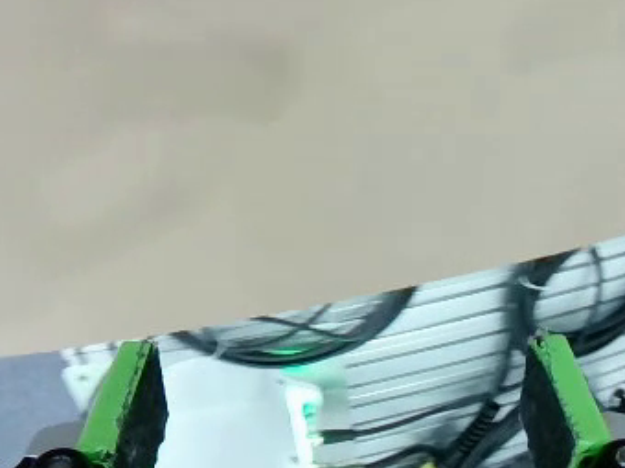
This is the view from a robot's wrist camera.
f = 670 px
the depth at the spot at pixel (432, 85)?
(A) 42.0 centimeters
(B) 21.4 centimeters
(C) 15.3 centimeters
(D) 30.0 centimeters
D
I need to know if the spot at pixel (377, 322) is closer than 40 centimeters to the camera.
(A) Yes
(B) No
B
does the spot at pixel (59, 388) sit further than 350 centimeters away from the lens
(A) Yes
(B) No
B
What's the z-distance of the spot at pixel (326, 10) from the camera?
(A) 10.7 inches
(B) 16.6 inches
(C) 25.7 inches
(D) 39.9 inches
A
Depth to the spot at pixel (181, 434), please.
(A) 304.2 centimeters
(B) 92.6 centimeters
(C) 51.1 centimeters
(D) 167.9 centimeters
C
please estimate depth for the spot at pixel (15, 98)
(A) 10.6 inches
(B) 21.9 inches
A
